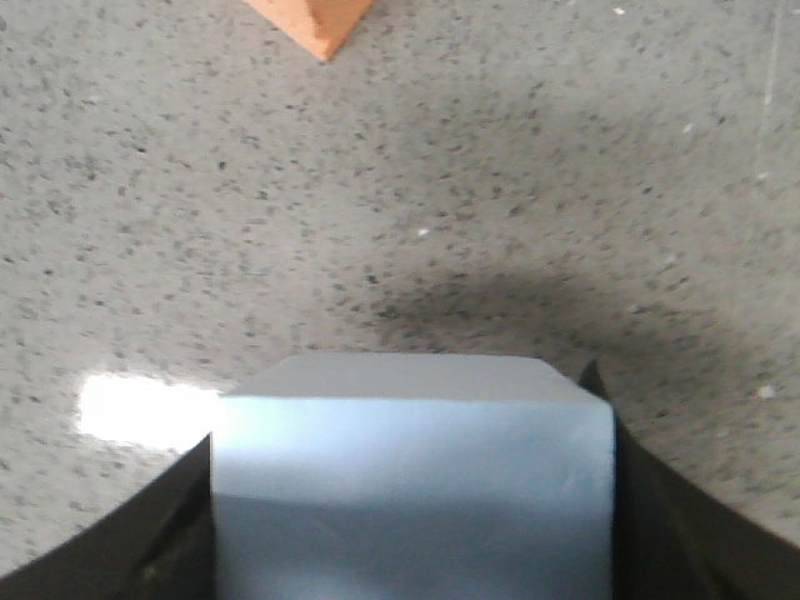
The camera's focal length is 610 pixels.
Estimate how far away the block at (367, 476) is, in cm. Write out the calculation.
Physical size ≈ 5.7 cm
Edges: (213, 476), (613, 476)
Size in the image = 613 − 213 = 400 px
Distance from the camera = focal length × physical size ÷ size in the image = 610 × 5.7 ÷ 400 = 8.7 cm
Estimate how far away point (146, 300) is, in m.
0.20
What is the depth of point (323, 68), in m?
0.20
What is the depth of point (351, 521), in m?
0.09
